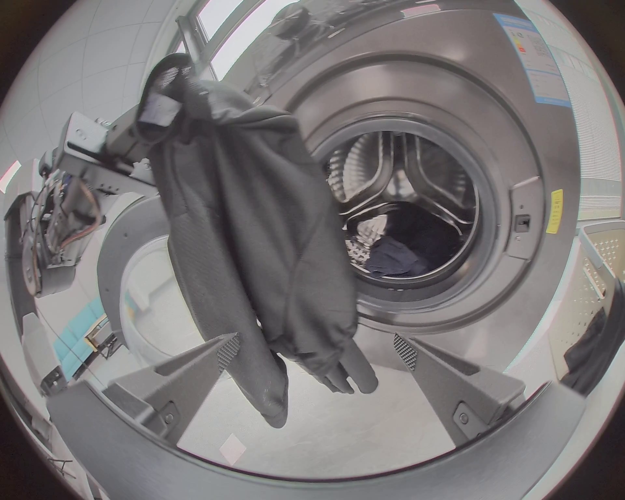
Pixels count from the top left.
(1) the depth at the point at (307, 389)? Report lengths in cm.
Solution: Depth: 47.0 centimetres.
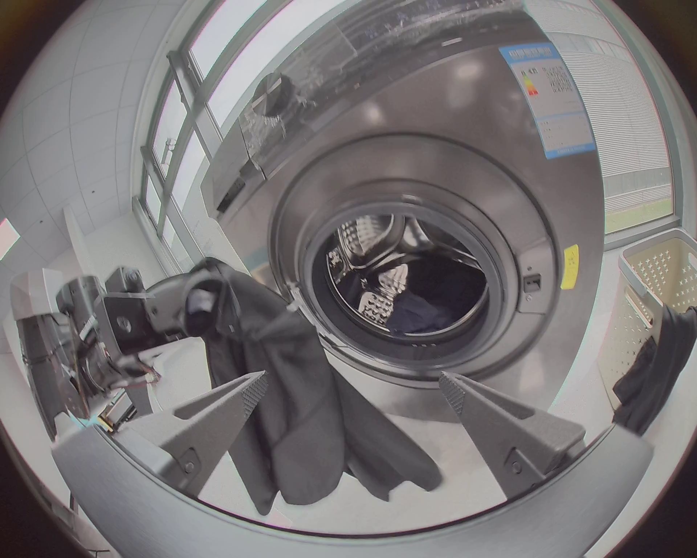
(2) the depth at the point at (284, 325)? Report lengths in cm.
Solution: Depth: 33.6 centimetres.
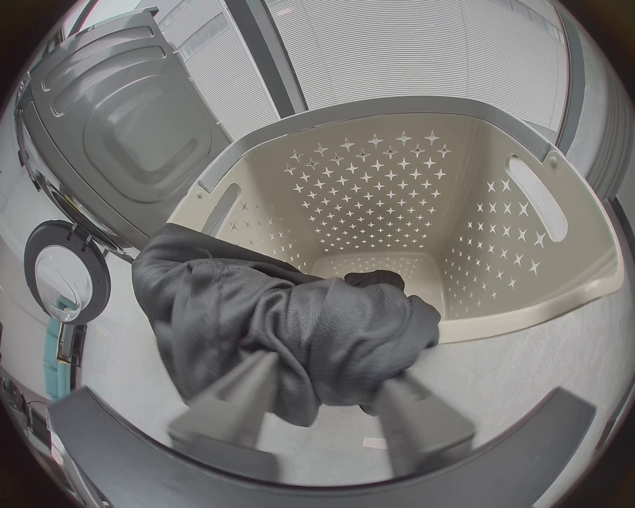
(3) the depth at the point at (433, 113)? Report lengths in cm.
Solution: Depth: 15.4 centimetres.
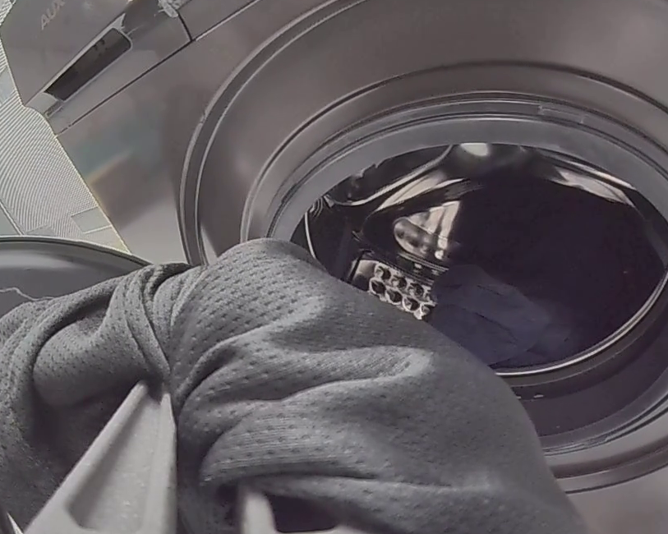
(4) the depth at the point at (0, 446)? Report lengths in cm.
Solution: Depth: 8.0 centimetres.
